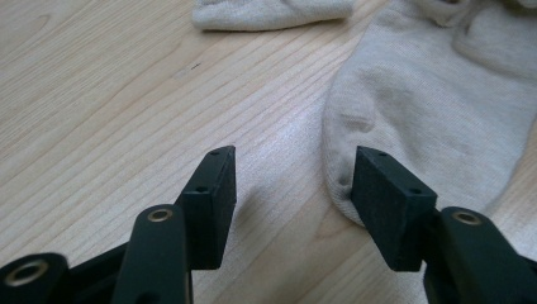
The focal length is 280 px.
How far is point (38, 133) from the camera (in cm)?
14.1
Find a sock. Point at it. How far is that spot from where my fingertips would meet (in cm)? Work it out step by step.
Where the fingertips would meet: pixel (293, 168), depth ≈ 11.2 cm
Sock: pixel (228, 15), depth ≈ 14.6 cm
Ahead = object depth - fingertip depth = 14.6 - 11.2 = 3.4 cm
Right of the fingertips ≈ -3.1 cm
Down from the fingertips ≈ -7.9 cm
Total distance = √(ahead² + right² + down²) = √(3.4² + (-3.1)² + (-7.9)²) = 9.1 cm
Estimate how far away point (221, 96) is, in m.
0.137
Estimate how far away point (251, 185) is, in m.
0.116
